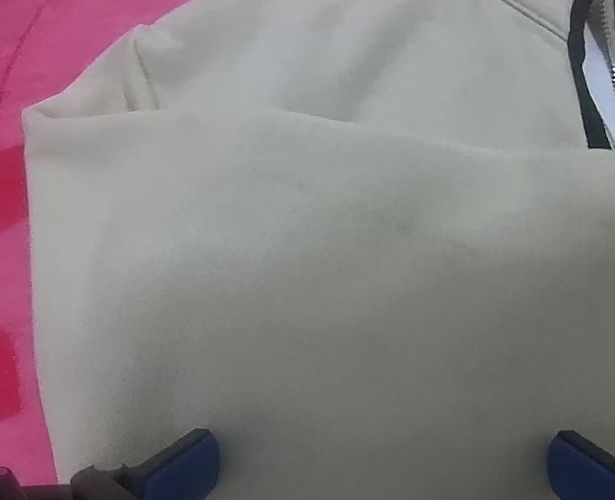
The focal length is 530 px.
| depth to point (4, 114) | 22.7 centimetres |
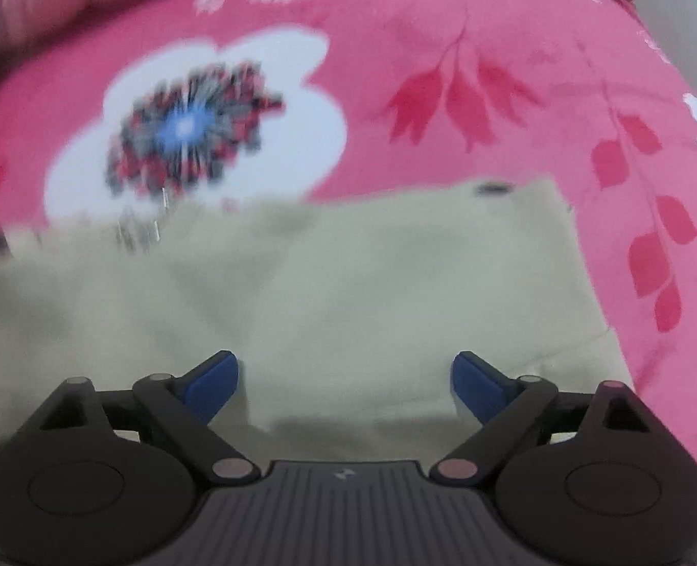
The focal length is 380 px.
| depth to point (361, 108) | 19.1 centimetres |
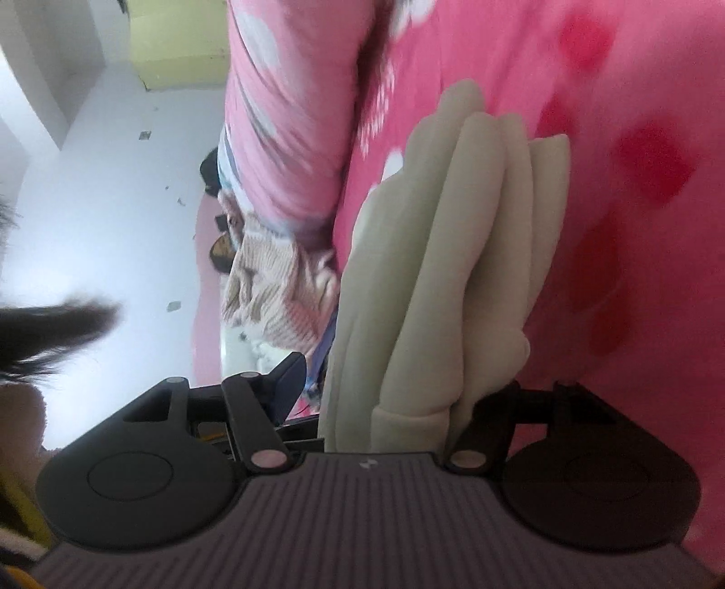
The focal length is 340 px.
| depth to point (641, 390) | 10.7 centimetres |
